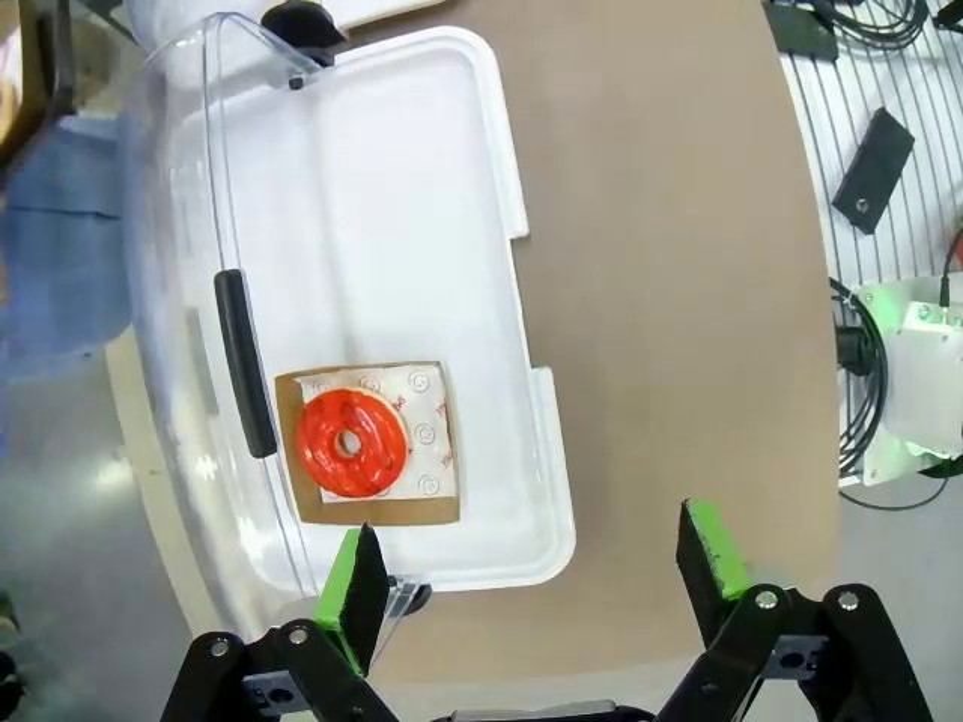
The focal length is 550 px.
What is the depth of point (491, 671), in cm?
48.1
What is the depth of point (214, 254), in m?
0.444
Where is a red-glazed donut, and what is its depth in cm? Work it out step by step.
Pixel: (358, 474)
Edge pixels: (352, 388), (352, 497)
Span in pixels = 497 − 388 = 109 px
True span ≈ 8.8 cm
Distance = focal length × true span / span in pixels = 550 × 8.8 / 109 = 44.4 cm
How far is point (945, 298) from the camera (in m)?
0.445
